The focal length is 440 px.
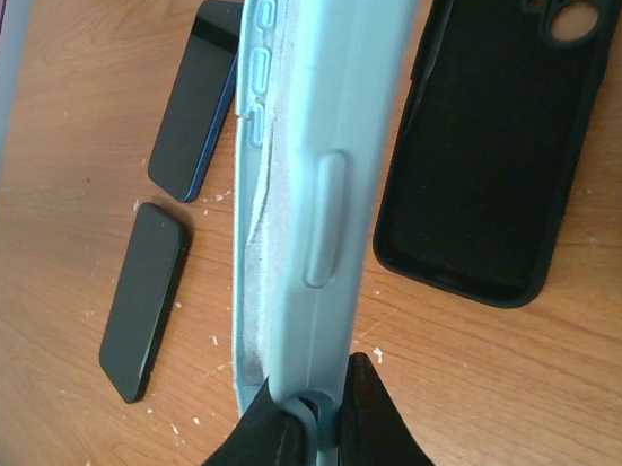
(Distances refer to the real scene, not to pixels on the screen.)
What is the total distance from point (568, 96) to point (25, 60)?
0.730 meters

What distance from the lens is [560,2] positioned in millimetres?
174

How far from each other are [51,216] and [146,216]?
8.89 inches

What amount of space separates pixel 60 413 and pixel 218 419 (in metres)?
0.239

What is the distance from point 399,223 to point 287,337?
0.511 feet

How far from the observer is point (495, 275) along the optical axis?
179mm

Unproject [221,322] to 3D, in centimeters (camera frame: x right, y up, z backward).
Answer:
(-5.8, -5.8, -29.0)

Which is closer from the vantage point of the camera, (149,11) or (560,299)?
(560,299)

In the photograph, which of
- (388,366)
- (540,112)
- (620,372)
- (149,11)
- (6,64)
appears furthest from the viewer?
(6,64)

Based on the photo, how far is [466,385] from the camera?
0.608ft

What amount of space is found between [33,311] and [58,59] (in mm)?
313

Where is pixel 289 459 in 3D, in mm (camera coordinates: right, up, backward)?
(-3, -32, -62)

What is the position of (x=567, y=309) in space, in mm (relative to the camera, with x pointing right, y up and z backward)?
(96, -29, -164)

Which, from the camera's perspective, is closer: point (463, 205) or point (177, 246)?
point (463, 205)

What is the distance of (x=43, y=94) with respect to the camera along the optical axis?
57.0cm

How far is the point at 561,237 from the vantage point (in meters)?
0.168

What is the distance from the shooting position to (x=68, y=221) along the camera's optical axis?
46.8 centimetres

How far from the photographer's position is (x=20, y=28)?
702 mm

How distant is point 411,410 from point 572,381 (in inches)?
2.72

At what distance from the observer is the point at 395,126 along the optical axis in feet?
0.727

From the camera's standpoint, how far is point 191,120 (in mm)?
325

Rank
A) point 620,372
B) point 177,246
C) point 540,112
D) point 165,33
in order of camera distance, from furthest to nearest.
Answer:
1. point 165,33
2. point 177,246
3. point 540,112
4. point 620,372

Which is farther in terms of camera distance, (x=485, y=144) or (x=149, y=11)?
(x=149, y=11)
